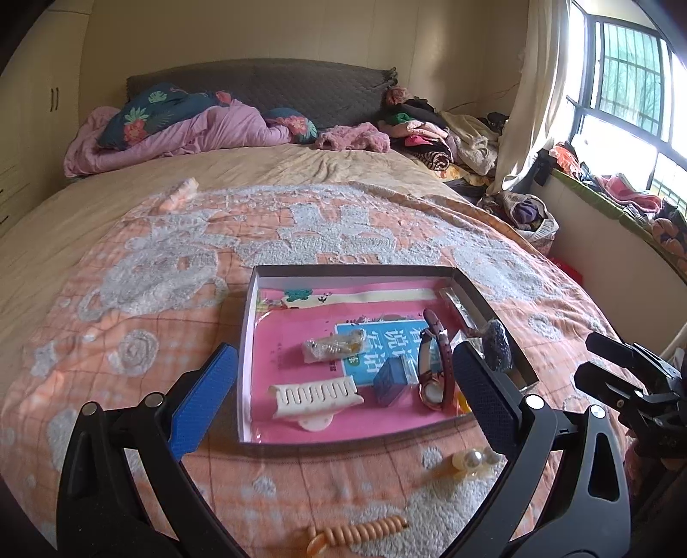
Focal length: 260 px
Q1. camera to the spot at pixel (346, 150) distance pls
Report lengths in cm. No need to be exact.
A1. 130 centimeters

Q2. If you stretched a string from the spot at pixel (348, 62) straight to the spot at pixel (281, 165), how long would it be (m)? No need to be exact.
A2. 1.52 meters

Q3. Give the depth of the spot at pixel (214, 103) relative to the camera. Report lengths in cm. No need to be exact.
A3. 116 centimeters

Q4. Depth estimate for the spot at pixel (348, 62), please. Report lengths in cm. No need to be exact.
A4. 163 centimeters

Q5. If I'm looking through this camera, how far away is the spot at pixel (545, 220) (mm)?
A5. 1226 millimeters

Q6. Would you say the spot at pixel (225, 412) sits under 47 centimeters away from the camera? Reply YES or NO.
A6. YES

